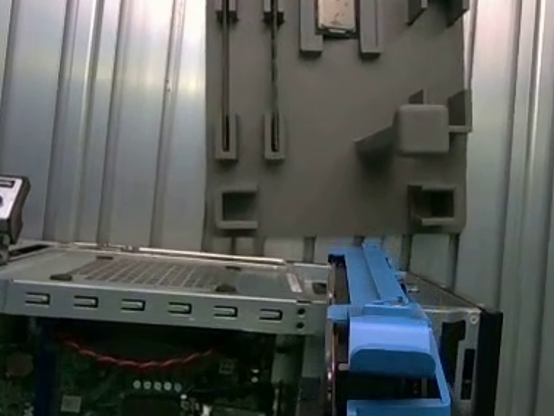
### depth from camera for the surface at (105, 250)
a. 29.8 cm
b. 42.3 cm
b

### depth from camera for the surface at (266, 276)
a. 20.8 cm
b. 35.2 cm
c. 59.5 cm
b

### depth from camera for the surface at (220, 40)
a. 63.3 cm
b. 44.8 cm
b

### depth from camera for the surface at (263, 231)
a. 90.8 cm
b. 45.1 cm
b

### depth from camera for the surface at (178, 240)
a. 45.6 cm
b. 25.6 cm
a

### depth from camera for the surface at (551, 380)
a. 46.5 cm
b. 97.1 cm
a

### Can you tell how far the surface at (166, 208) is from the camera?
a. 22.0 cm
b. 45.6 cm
b

